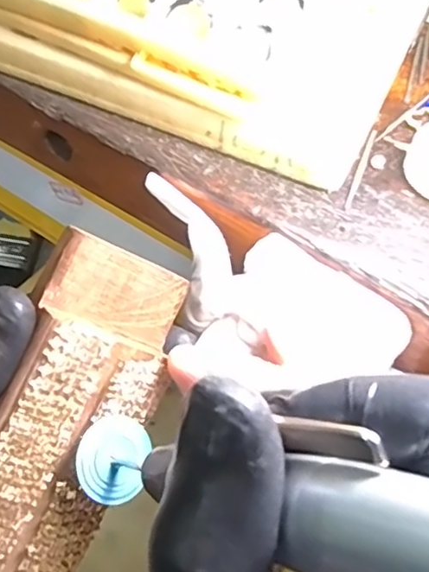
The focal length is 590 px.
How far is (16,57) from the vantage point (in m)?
0.239

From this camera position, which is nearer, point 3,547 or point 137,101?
point 3,547

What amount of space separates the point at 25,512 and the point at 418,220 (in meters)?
0.163

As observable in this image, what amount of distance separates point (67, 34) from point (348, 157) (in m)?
0.121

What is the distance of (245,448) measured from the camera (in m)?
0.108

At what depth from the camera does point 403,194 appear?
0.225m

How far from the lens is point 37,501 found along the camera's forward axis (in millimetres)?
180

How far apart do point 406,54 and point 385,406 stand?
20.1 cm

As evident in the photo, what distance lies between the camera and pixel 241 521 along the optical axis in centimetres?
10.8

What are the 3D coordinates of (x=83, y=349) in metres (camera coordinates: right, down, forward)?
(-0.039, 0.019, 0.173)

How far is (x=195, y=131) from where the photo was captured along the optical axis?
0.230 meters

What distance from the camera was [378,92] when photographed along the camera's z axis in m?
0.248

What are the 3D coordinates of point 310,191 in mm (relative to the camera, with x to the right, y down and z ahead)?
(35, -35, 224)

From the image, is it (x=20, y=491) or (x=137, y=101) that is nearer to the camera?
(x=20, y=491)

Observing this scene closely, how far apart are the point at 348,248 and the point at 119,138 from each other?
0.320 feet

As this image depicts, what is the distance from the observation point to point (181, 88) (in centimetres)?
21.7

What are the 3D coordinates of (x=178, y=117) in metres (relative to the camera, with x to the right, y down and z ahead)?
(-0.014, -0.066, 0.229)

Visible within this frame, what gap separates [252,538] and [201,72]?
16.2 cm

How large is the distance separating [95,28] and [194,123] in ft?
0.176

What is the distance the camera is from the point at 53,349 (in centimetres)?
16.9
